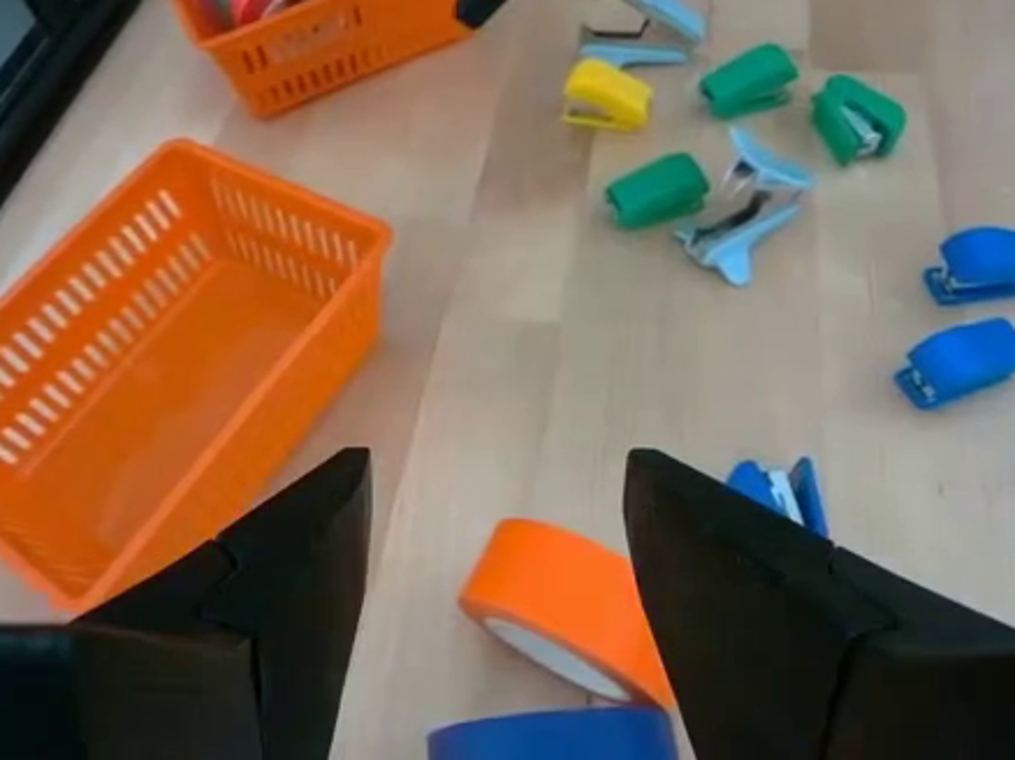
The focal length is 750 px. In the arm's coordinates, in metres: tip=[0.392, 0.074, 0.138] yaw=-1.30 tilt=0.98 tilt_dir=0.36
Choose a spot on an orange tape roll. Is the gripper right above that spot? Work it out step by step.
Orange tape roll: pixel (559, 608)
Spot straight below the gripper: (525, 690)
Error right in the image ≈ 0.011 m
Error up in the image ≈ 0.005 m
Image right, in the arm's axes = (cos(yaw), sin(yaw)) = (cos(-1.30), sin(-1.30)) = (0.267, -0.964)
Image up, in the arm's axes = (-sin(yaw), cos(yaw)) = (0.964, 0.267)
Move = error right * image right + error up * image up = 0.011 * (0.267, -0.964) + 0.005 * (0.964, 0.267) = (0.008, -0.009) m
Goal = tip + move = (0.392, 0.074) + (0.008, -0.009) = (0.400, 0.065) m
Distance to move = sqrt(0.008^2 + (-0.009)^2) = 0.012 m
Lined up (within 0.02 m)? 0.012 < 0.02, so yes
